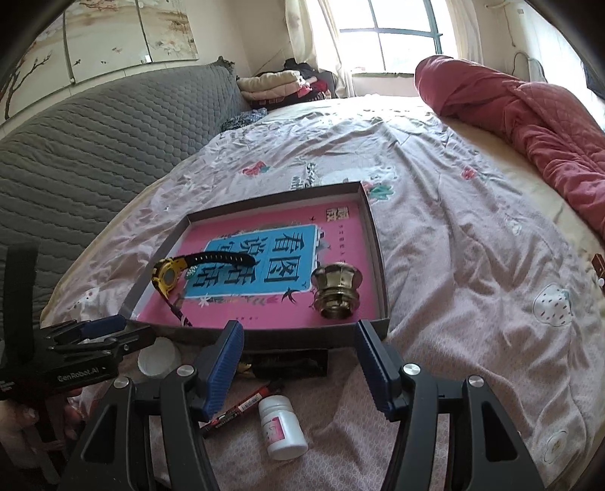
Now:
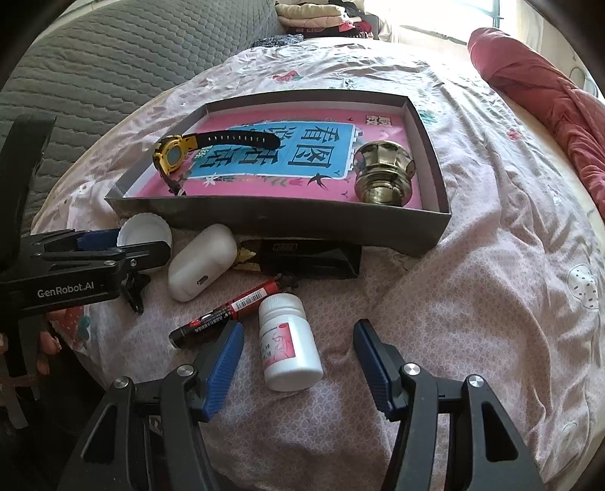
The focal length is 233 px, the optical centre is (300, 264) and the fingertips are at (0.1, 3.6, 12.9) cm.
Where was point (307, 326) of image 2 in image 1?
[293, 416]
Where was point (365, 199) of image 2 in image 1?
[323, 314]
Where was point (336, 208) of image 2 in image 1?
[301, 332]
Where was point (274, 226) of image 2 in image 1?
[259, 345]
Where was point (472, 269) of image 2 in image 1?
[420, 348]
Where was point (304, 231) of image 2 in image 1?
[283, 345]
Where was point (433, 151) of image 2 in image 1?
[379, 248]
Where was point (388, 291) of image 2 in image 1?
[350, 377]
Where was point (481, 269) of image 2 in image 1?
[428, 346]
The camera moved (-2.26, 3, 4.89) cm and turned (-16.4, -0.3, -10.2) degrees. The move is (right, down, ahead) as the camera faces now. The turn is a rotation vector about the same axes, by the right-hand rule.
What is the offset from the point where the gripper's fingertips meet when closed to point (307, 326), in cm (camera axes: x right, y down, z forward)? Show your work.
In image 1: (293, 416)
Lens distortion: too large to triangulate
Depth ~ 10.8 cm
Right of the camera = (x - centre x) * depth / focal length = (307 - 300) * 10.8 / 233 = 0.3 cm
Down from the camera = (y - centre y) * depth / focal length = (326 - 264) * 10.8 / 233 = 2.9 cm
From the fingertips = (right, down, depth) - fingertips = (0.3, 2.9, 10.8) - (0.1, 3.6, 12.9) = (0.2, -0.7, -2.1) cm
Between the fingers? maybe
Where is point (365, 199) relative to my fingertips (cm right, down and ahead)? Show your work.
In image 1: (323, 314)
Lens distortion: too large to triangulate
Depth ~ 13.4 cm
Right of the camera ~ 4.0 cm
Down from the camera ~ -4.0 cm
From the fingertips = (right, down, depth) - fingertips = (4.0, -4.0, 13.4) - (0.1, 3.6, 12.9) = (3.9, -7.6, 0.5) cm
Between the fingers? no
